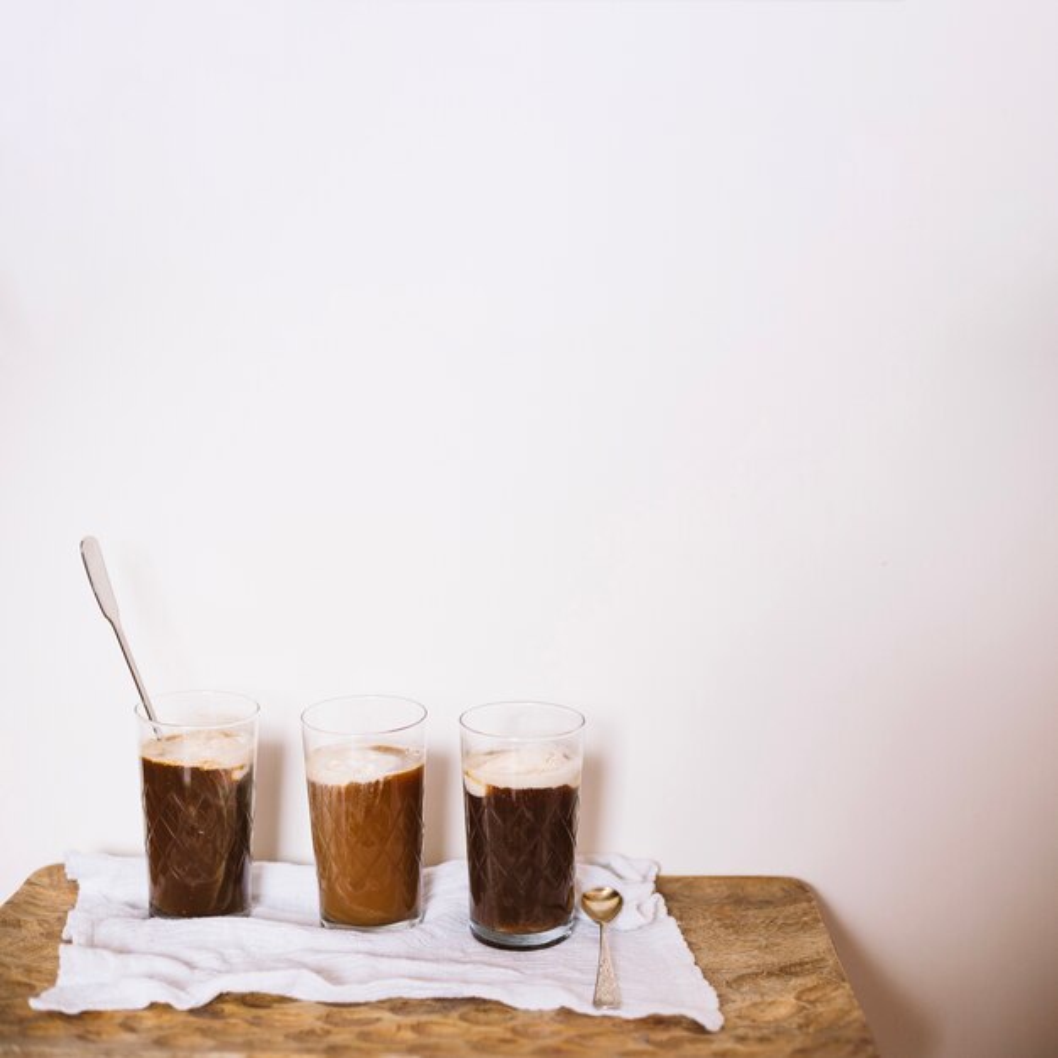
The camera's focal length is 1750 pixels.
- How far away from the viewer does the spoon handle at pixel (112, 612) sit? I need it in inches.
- It's 45.7 inches away.
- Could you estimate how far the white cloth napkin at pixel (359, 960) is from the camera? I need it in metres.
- Its depth is about 1.083 metres.
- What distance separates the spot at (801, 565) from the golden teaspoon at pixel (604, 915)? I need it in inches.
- approx 11.6 inches
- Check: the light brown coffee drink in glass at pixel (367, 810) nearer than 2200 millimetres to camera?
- yes
